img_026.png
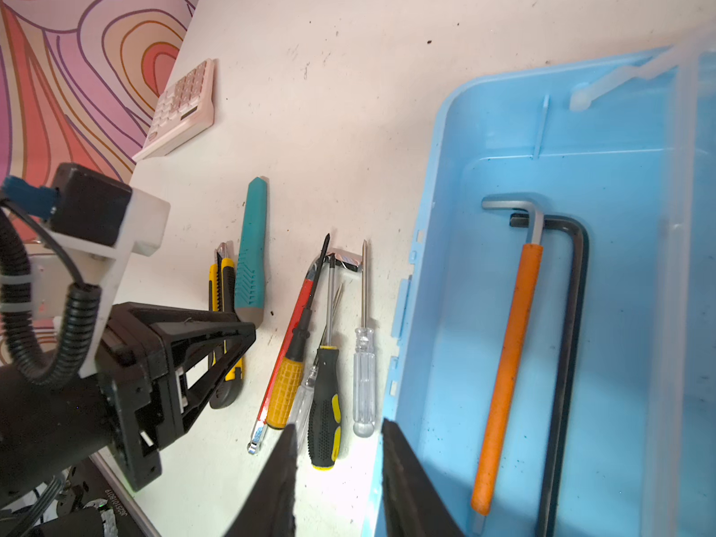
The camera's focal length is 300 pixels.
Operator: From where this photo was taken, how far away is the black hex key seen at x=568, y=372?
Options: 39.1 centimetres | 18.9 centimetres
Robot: 18.9 centimetres
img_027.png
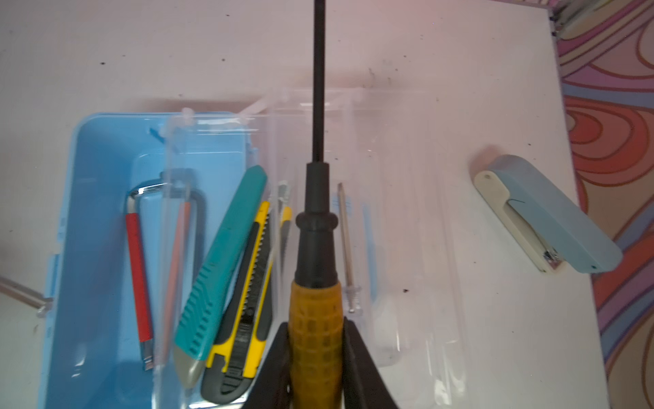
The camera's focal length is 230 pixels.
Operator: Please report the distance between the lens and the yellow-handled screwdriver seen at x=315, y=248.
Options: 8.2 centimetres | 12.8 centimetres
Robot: 8.2 centimetres
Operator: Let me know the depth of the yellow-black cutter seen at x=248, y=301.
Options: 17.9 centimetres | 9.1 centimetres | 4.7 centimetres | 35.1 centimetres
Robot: 17.9 centimetres
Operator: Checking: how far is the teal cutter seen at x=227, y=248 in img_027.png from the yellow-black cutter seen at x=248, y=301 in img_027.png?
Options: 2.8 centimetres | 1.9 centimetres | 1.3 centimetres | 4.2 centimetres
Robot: 4.2 centimetres
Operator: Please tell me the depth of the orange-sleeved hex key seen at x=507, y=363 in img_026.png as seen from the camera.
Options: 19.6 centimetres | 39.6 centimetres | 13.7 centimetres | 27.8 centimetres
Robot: 19.6 centimetres
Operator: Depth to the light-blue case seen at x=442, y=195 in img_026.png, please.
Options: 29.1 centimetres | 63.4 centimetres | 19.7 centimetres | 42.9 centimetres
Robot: 19.7 centimetres
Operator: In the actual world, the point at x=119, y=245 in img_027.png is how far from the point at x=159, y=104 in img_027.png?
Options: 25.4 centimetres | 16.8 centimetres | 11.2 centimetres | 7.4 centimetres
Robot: 16.8 centimetres
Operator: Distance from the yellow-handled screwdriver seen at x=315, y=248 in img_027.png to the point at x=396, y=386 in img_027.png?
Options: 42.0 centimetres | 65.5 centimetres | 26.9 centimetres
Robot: 26.9 centimetres
